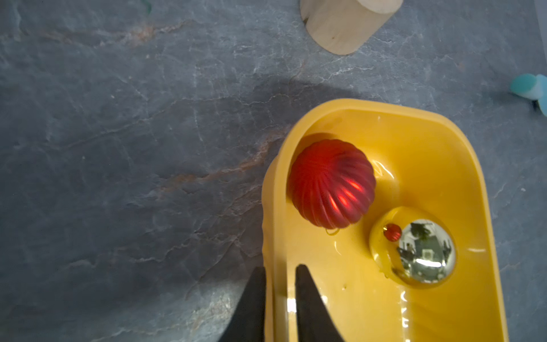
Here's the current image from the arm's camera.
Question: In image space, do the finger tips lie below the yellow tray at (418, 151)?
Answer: yes

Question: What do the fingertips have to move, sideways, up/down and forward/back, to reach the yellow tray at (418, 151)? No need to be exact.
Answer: right by 11 centimetres, up by 3 centimetres and forward by 8 centimetres

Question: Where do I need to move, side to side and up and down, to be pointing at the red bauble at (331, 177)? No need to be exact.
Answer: right by 3 centimetres and up by 3 centimetres

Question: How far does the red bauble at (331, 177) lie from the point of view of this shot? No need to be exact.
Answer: 12 centimetres

